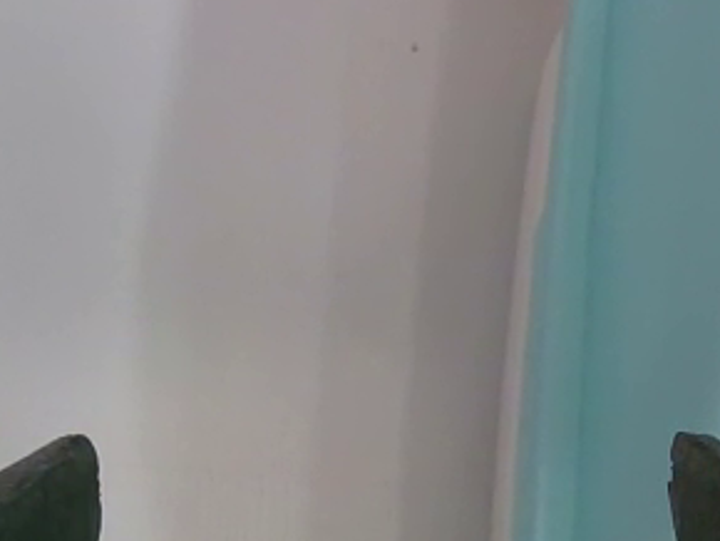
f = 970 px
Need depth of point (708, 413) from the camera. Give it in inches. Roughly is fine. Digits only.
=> 9
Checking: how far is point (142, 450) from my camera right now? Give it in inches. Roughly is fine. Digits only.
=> 13
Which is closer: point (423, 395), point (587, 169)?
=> point (587, 169)
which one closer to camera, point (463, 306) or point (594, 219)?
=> point (594, 219)
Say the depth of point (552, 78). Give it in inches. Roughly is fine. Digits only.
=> 14
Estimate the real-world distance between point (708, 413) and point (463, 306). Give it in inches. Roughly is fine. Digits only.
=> 6
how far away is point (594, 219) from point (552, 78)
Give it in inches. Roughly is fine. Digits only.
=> 3
